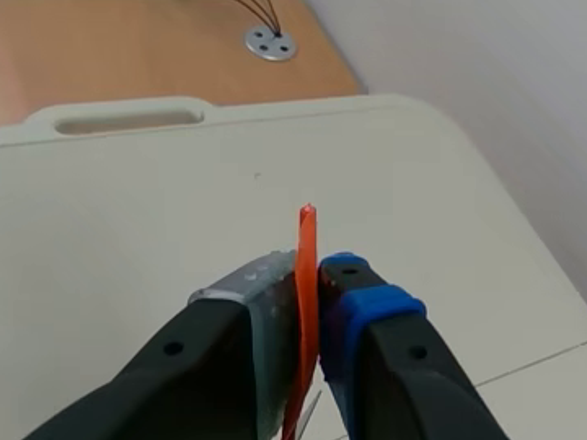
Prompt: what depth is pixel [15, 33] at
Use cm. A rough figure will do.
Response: Approximately 83 cm.

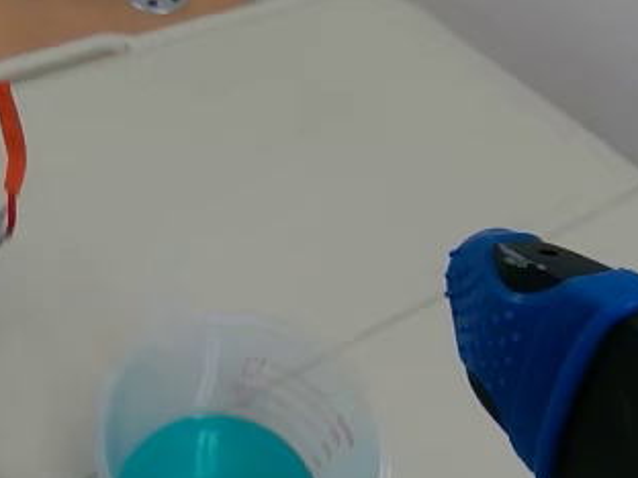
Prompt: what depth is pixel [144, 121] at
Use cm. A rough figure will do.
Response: Approximately 48 cm.

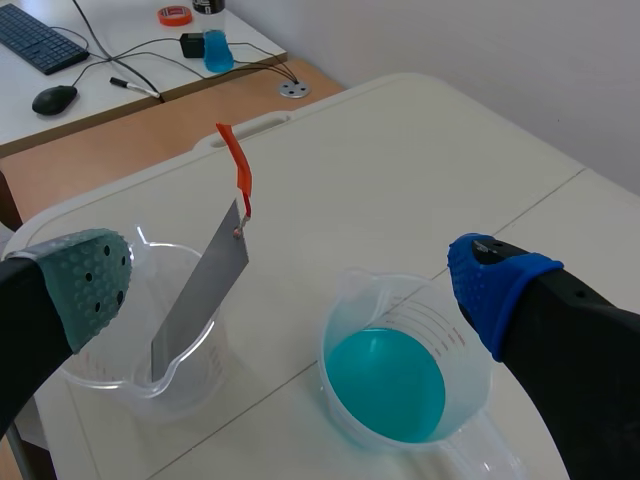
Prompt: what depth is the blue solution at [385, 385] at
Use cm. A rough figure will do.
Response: Approximately 27 cm.

